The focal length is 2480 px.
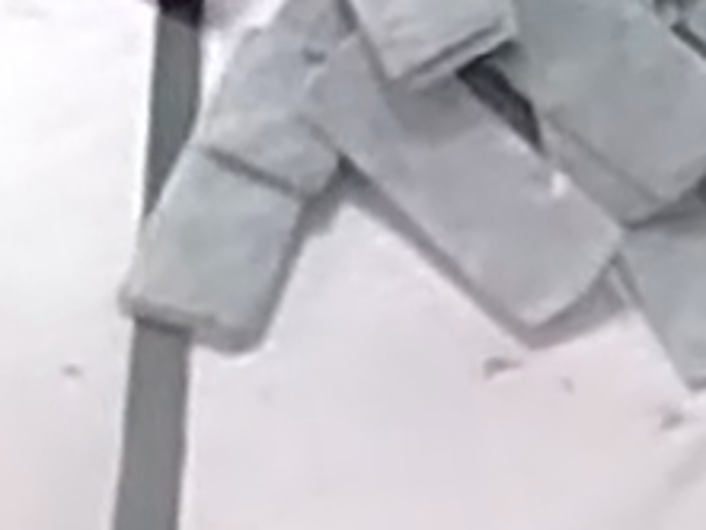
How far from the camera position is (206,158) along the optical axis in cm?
34.6

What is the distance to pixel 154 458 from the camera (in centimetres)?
33.0

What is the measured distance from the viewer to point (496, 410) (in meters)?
0.334

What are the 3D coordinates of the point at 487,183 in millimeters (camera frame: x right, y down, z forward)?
(18, -11, 342)

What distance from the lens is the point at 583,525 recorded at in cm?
32.7

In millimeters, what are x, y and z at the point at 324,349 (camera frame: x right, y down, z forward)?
(-4, 11, 338)

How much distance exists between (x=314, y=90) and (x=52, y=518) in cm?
7.1

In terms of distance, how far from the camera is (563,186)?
34.1cm

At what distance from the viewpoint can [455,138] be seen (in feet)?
1.129

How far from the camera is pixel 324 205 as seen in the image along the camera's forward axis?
1.133 feet

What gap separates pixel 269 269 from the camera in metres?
0.342

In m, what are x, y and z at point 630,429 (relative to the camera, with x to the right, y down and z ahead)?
(0.036, 0.022, 0.333)

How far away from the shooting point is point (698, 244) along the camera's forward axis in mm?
342
